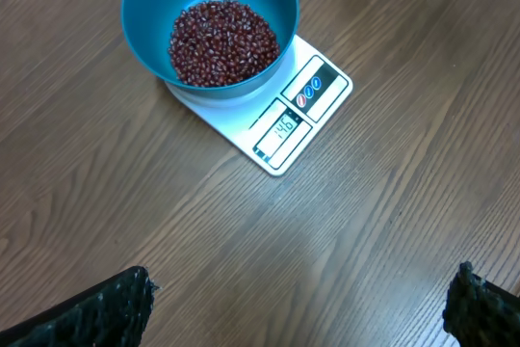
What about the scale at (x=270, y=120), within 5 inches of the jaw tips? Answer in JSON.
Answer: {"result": false}
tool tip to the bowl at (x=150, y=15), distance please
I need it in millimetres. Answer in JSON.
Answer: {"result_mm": 343}
